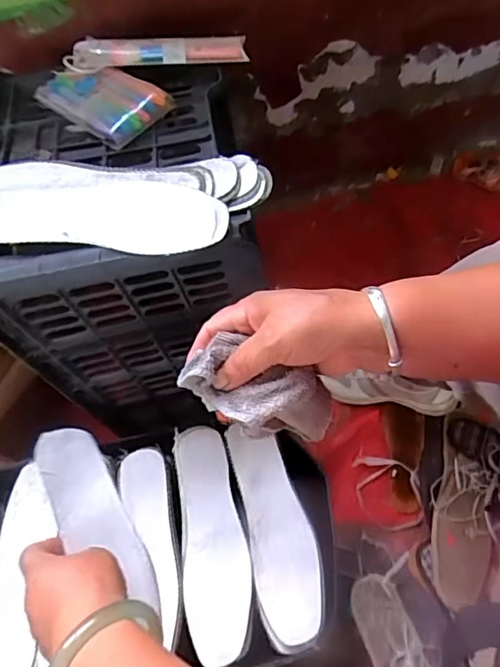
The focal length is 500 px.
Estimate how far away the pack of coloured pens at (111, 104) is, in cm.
55.8
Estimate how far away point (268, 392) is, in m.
0.321
